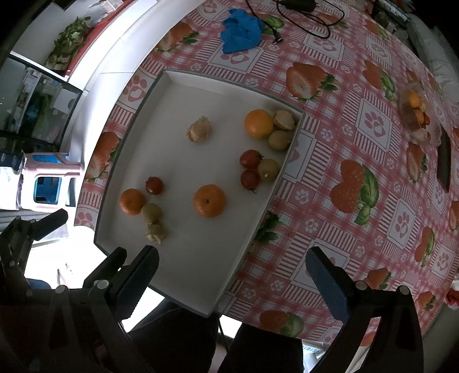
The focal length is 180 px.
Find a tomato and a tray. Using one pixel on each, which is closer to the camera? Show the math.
Tomato: at (251, 158), depth ≈ 19.7 cm
Tray: at (201, 253), depth ≈ 22.1 cm
Comparison: 19.7 < 22.1
Answer: tomato
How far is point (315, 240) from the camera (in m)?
0.210
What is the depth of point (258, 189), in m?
0.213
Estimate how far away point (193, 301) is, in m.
0.210
